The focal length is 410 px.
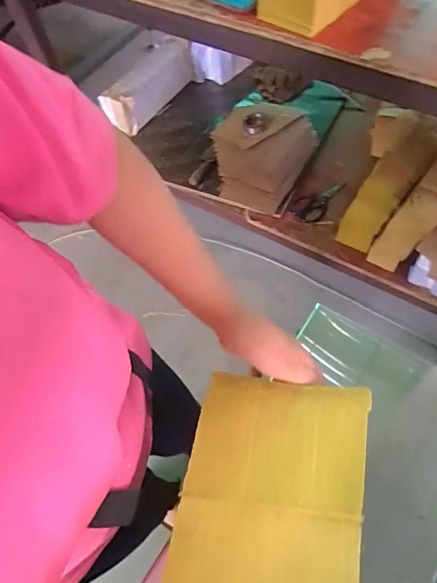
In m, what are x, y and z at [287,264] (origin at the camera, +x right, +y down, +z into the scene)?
(0.250, -0.095, 1.412)

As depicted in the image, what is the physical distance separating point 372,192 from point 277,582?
0.820 m

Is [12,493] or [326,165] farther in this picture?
[326,165]

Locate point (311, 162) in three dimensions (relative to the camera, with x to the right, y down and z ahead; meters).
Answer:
(0.312, -0.419, 1.317)

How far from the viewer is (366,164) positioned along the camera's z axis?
1223mm

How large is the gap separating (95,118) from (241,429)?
0.998 feet

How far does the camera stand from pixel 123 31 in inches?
77.06

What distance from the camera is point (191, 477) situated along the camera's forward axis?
38.3 centimetres

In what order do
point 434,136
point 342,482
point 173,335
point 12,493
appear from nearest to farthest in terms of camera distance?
point 12,493
point 342,482
point 434,136
point 173,335

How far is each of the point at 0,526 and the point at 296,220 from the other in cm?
103.6

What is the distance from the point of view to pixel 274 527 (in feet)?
1.168

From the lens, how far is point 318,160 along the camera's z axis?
1.294 metres

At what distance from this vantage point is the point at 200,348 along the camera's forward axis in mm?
1398

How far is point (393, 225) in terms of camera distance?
91.6 cm

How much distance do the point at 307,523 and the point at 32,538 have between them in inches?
8.74

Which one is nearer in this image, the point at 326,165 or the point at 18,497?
the point at 18,497

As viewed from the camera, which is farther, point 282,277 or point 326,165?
point 282,277

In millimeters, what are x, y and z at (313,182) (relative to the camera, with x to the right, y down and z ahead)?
(295, -326, 1214)

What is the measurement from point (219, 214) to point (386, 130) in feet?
1.757

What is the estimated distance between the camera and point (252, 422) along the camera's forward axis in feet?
1.294

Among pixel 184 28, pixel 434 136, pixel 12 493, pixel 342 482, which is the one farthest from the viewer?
pixel 434 136

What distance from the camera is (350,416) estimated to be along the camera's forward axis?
389 mm

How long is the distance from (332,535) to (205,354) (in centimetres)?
105.7
